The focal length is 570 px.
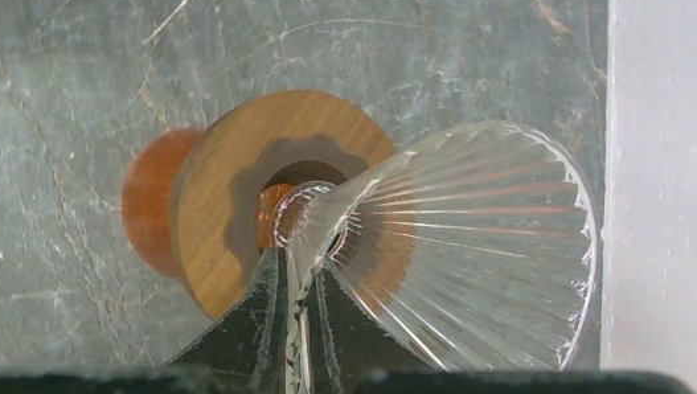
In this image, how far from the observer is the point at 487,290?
0.187 meters

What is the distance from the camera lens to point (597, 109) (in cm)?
52.6

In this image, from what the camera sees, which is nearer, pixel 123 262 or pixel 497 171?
pixel 497 171

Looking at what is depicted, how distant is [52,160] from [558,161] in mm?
252

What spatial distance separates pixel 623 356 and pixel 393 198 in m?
0.435

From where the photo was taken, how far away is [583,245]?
17.0 cm

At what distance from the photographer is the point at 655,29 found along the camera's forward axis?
507 mm

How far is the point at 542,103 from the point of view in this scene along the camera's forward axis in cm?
48.9

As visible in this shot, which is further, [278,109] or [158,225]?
[158,225]

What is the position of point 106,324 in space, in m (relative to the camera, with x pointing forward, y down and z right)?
(0.308, 0.071, -0.135)

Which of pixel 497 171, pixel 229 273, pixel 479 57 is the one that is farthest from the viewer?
pixel 479 57

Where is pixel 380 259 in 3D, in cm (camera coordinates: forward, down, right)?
(20.2, 2.2, 1.1)

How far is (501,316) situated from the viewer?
185 millimetres

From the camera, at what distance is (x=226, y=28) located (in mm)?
342

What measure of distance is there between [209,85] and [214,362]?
11.14 inches

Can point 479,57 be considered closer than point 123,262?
No

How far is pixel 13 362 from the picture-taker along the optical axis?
0.931 ft

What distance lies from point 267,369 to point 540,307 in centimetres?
12.5

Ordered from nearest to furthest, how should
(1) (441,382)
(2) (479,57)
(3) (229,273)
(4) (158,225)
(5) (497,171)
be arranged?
(1) (441,382), (5) (497,171), (3) (229,273), (4) (158,225), (2) (479,57)

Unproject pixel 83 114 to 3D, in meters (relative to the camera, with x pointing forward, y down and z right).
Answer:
(0.300, -0.045, -0.145)

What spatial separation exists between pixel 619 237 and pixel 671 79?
14.2cm

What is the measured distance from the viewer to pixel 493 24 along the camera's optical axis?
459mm

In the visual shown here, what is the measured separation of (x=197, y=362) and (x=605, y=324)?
53.4 cm
